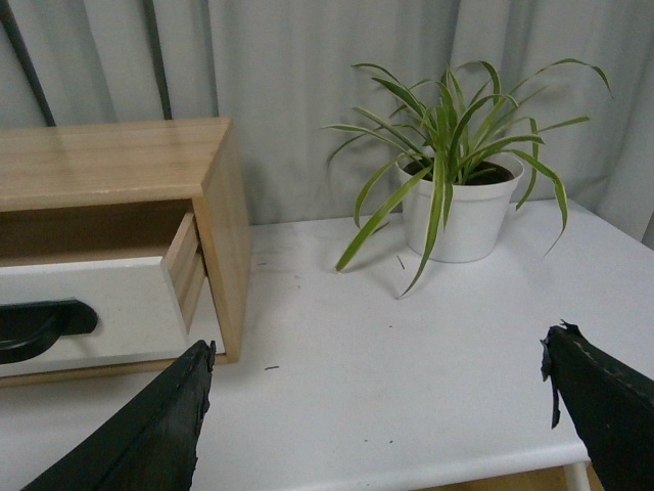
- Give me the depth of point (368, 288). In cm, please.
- 56.4 cm
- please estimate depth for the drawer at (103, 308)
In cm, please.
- 27.6 cm
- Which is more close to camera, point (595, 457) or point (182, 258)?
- Point (595, 457)
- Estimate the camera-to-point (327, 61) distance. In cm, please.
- 59.1 cm
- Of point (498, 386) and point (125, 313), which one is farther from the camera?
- Point (498, 386)
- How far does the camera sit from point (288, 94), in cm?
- 61.0 cm
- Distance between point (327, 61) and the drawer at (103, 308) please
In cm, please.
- 47.1 cm
